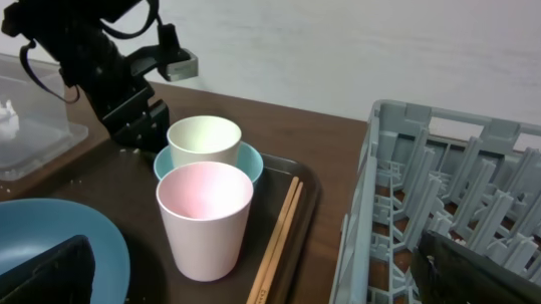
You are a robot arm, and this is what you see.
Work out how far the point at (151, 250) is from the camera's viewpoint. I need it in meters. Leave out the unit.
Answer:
0.304
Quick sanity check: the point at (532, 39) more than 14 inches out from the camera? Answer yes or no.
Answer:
Yes.
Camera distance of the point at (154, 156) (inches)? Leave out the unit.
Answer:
17.3
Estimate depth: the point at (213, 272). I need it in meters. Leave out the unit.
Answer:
0.273
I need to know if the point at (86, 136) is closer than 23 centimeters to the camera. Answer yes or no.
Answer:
No.
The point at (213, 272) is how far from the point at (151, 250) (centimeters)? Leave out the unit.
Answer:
7.3
